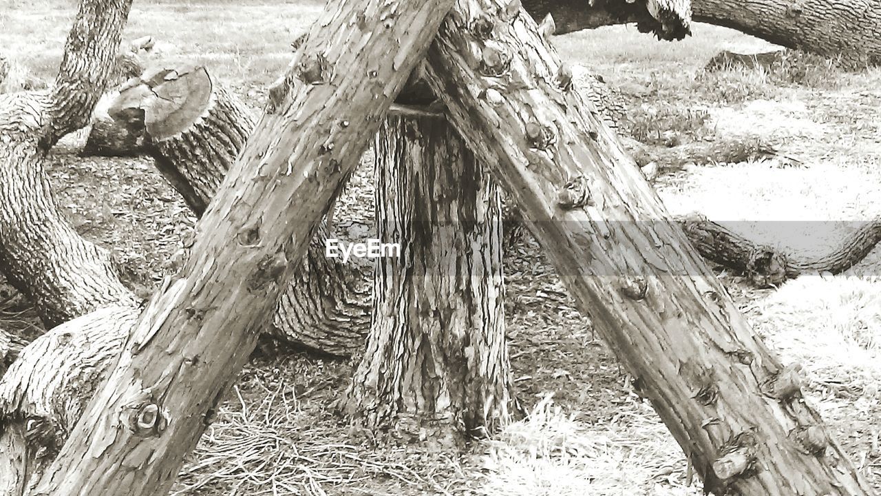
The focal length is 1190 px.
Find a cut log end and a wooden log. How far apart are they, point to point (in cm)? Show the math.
Cut log end: pixel (166, 99), depth ≈ 298.2 cm
Wooden log: pixel (433, 291), depth ≈ 298.8 cm
Difference across the image ≈ 82.5 cm
Depth difference = 298.8 − 298.2 = 0.6 cm
Distance = √(difference across the image² + depth difference²) = √(82.5² + 0.6²) = 82.5 cm
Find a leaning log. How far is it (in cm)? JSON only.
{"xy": [198, 172], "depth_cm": 315.0}
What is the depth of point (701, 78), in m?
3.415
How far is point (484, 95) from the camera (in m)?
2.428
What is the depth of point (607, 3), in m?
3.152
